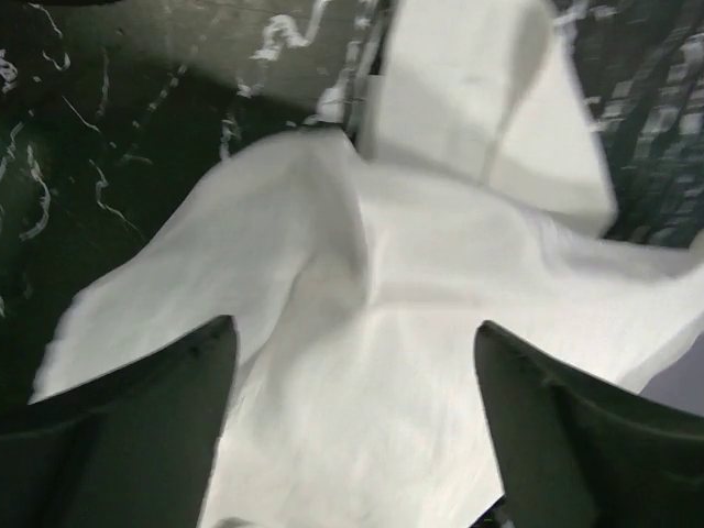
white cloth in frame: true
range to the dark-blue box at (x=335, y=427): dark-blue box not visible
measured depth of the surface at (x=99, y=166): 20.3 cm
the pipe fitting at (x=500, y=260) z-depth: no pipe fitting in view
